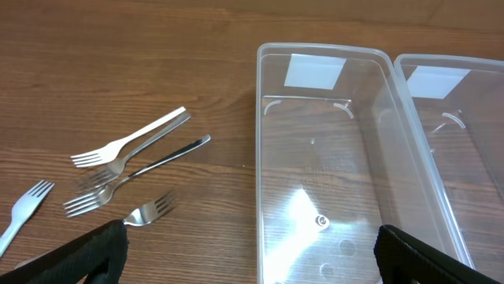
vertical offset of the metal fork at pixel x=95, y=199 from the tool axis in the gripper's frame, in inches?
Shift 5.3 in down.

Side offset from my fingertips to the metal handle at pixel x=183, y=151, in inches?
3.9 in left, roughly.

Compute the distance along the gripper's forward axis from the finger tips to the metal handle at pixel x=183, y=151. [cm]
That'd be 25.2 cm.

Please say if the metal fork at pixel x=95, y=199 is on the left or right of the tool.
For the metal fork at pixel x=95, y=199, it's left.

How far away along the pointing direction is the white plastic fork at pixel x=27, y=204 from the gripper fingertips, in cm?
17.3 cm forward.

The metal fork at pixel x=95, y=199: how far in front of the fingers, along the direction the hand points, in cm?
The metal fork at pixel x=95, y=199: 18.7 cm.

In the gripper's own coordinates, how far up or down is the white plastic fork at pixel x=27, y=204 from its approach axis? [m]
It's 0.132 m down in the gripper's frame.

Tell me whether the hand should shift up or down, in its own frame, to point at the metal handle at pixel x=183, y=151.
You'd move down.

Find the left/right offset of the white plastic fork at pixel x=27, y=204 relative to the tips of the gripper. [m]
0.276 m left, roughly.

